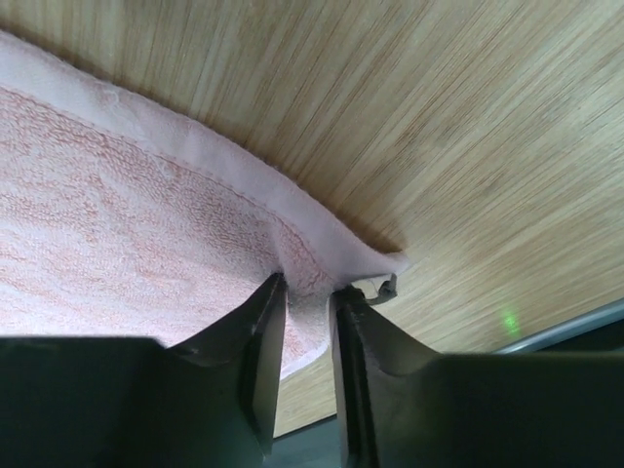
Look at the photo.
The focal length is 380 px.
**What's the z-distance of point (x=387, y=108) from the camera?**
Roughly 9.2 centimetres from the viewpoint.

**how far away is point (x=387, y=180) from point (x=387, y=108)**
They're about 2.3 centimetres apart.

**Depth of point (x=460, y=280) from the viewer?**
The depth is 14.4 centimetres.

**Depth reading at point (x=387, y=180)?**
Depth: 11.0 centimetres.

